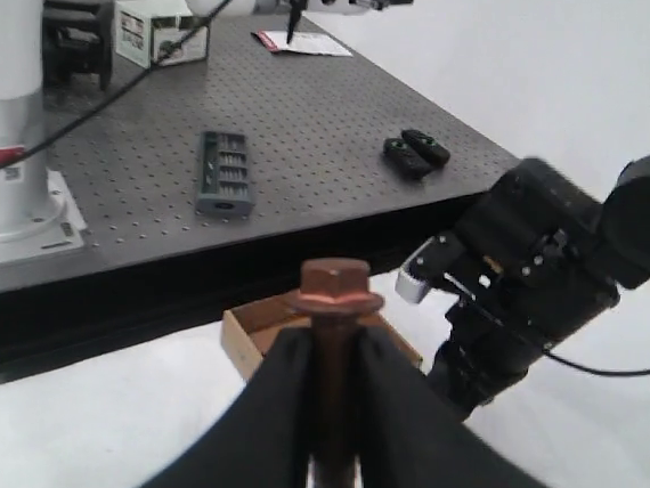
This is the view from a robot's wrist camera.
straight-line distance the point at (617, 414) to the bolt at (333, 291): 24.9 inches
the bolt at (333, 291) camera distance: 4.3 inches
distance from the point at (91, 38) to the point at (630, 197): 30.5 inches
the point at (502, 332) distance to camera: 14.4 inches
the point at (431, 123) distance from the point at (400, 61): 8.5 inches
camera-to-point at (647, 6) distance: 29.4 inches
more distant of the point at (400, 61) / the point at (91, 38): the point at (400, 61)
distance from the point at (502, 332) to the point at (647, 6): 24.6 inches
